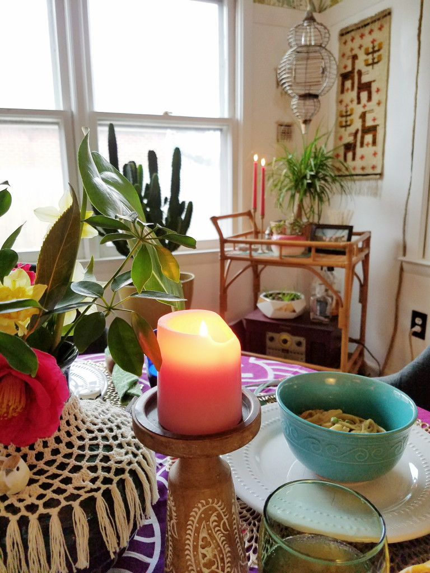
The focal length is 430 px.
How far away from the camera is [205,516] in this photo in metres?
0.37

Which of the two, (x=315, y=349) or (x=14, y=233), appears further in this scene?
(x=315, y=349)

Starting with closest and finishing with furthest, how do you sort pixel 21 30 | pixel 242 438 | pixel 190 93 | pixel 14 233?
pixel 242 438, pixel 14 233, pixel 21 30, pixel 190 93

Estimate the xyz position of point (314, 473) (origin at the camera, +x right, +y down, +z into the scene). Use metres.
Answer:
(0.13, 0.24, 0.55)

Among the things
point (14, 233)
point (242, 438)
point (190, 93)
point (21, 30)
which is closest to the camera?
point (242, 438)

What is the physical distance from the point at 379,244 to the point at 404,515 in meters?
1.81

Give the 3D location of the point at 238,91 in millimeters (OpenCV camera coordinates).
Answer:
(121, -1020, 2246)

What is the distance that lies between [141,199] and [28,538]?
1561mm

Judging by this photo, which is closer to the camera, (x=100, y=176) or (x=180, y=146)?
(x=100, y=176)

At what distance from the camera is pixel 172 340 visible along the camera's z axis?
346 millimetres

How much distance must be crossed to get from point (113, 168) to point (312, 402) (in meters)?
0.45

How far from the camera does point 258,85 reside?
227 cm

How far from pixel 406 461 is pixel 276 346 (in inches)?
56.8

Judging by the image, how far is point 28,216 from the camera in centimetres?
205

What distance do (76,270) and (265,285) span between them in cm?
209

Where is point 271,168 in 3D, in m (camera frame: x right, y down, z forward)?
(0.31, -0.64, 2.33)

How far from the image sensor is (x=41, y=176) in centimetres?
201

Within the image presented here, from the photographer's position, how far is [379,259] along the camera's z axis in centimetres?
213

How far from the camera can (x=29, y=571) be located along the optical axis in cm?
38

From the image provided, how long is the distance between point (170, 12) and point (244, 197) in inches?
38.3

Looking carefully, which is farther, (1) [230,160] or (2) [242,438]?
(1) [230,160]

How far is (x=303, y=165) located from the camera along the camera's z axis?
1.97 m

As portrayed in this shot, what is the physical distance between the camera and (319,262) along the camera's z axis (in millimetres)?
1713
